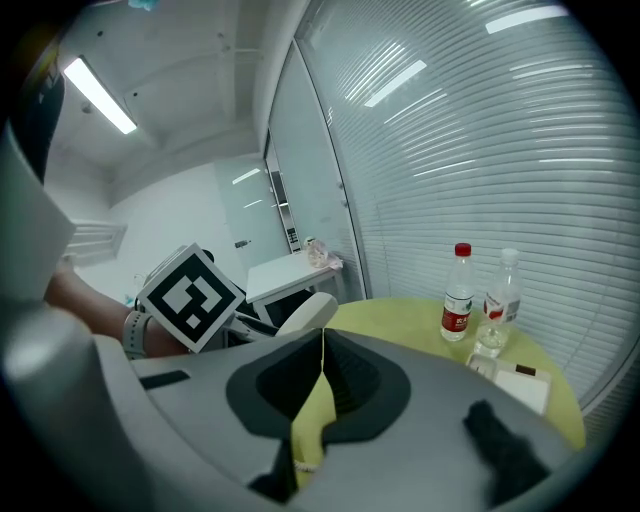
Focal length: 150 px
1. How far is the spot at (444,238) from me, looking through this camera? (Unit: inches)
approximately 15 inches
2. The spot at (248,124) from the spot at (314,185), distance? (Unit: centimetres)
approximately 268 centimetres
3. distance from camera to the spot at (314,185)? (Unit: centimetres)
approximately 97 centimetres
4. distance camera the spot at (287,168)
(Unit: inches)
approximately 52 inches
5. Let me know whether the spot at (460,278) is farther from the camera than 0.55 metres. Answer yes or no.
no
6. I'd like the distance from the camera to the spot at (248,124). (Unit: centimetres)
approximately 215 centimetres
